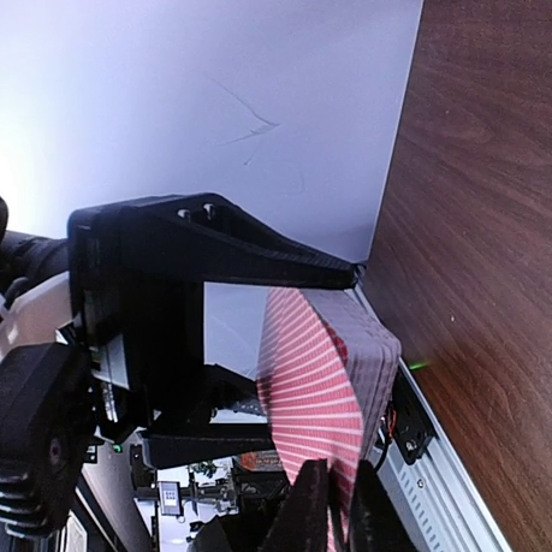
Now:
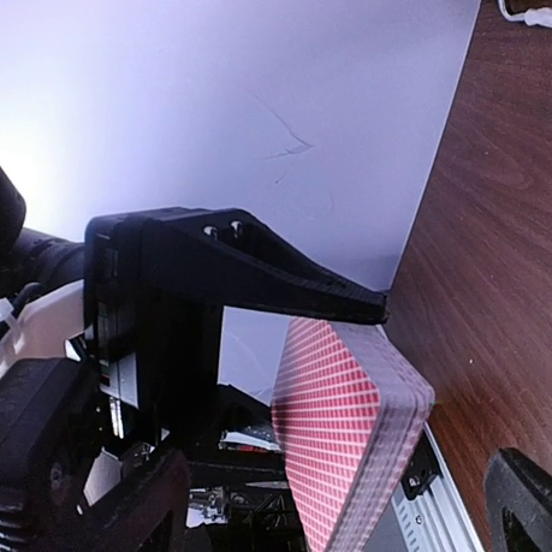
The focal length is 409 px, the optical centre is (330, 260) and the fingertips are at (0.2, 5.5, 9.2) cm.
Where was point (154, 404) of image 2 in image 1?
[144, 385]
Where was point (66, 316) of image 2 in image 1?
[55, 306]
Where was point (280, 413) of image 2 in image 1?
[265, 384]
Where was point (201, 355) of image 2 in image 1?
[185, 334]
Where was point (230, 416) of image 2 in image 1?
[218, 393]
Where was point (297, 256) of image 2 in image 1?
[268, 232]
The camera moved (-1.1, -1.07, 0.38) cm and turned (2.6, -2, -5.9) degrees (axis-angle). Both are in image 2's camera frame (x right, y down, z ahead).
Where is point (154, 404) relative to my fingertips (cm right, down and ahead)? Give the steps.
Match in image 1: (144, 385)
Lens distortion: too large to triangulate
Estimated depth ≈ 14.0 cm
Right of the camera ≈ -6.7 cm
Down from the camera ≈ 5.5 cm
Offset = (right, down, depth) - fingertips = (-6.7, 5.5, 14.0) - (0.2, 5.5, 9.2) = (-6.9, 0.0, 4.8) cm
Would closing now pinch that exact spot? no
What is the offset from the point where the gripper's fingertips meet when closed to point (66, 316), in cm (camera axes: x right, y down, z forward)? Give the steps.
Match in image 1: (55, 306)
Lens distortion: too large to triangulate
Estimated depth ≈ 12.0 cm
Right of the camera ≈ -9.1 cm
Down from the camera ≈ 2.0 cm
Offset = (right, down, depth) - fingertips = (-9.1, 2.0, 12.0) - (0.2, 5.5, 9.2) = (-9.3, -3.5, 2.8) cm
Would closing now pinch that exact spot? no
